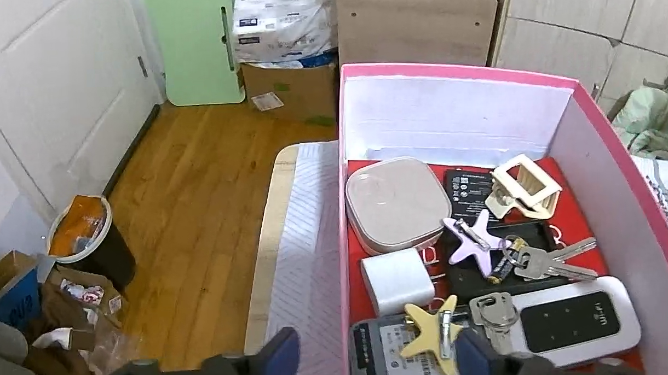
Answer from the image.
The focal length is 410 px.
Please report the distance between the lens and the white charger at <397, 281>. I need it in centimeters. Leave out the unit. 27.0
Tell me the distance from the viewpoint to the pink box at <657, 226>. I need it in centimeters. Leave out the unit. 21.6
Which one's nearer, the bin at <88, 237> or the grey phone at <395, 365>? grey phone
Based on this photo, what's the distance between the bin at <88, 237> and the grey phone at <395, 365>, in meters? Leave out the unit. 0.988
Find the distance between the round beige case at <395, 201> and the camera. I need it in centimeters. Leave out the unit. 30.0
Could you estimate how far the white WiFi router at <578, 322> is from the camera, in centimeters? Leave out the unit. 23.7
